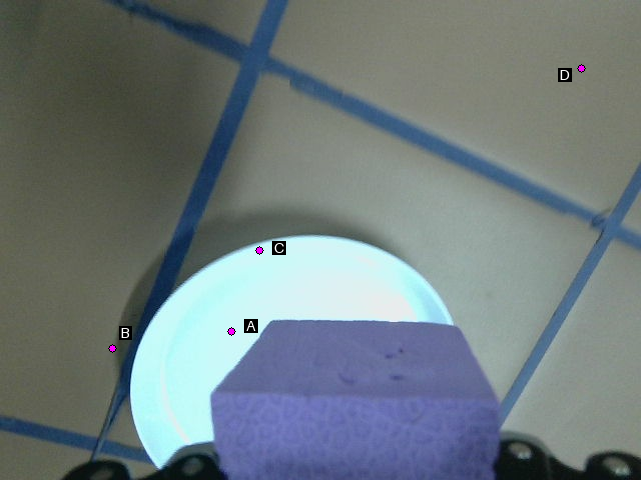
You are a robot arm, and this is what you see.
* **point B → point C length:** 11.1 cm
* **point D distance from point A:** 26.4 cm
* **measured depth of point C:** 26.3 cm
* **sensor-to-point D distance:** 27.7 cm
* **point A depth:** 28.2 cm
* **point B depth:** 28.0 cm
